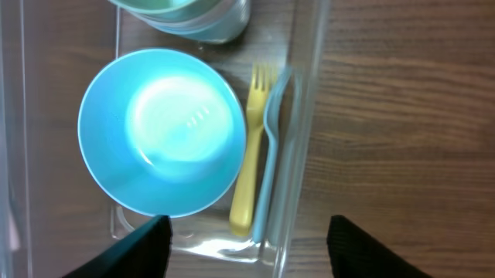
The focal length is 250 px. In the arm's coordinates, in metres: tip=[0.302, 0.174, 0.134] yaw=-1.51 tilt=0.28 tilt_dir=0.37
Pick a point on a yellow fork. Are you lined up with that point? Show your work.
Yellow fork: pixel (264, 72)
Where the gripper would land: (259, 152)
Gap right in the picture ~ 0.003 m
Gap up in the picture ~ 0.072 m
Picture right, in the arm's axes = (cos(yaw), sin(yaw)) = (cos(-1.51), sin(-1.51)) = (0.061, -0.998)
Picture up, in the arm's axes = (-sin(yaw), cos(yaw)) = (0.998, 0.061)
Move = gap right * picture right + gap up * picture up = 0.003 * (0.061, -0.998) + 0.072 * (0.998, 0.061) = (0.072, 0.001) m
Goal = tip + move = (0.302, 0.174) + (0.072, 0.001) = (0.374, 0.175) m
Distance to move = sqrt(0.072**2 + 0.001**2) = 0.072 m
Lined up (within 0.02 m)? 0.072 >= 0.02, so no
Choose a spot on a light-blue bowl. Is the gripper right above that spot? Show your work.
Light-blue bowl: pixel (162, 126)
Where the gripper would land: (259, 152)
Gap right in the picture ~ -0.084 m
Gap up in the picture ~ 0.024 m
Picture right, in the arm's axes = (cos(yaw), sin(yaw)) = (cos(-1.51), sin(-1.51)) = (0.061, -0.998)
Picture up, in the arm's axes = (-sin(yaw), cos(yaw)) = (0.998, 0.061)
Move = gap right * picture right + gap up * picture up = -0.084 * (0.061, -0.998) + 0.024 * (0.998, 0.061) = (0.019, 0.085) m
Goal = tip + move = (0.302, 0.174) + (0.019, 0.085) = (0.321, 0.259) m
Distance to move = sqrt(0.019**2 + 0.085**2) = 0.087 m
Lined up (within 0.02 m)? 0.087 >= 0.02, so no
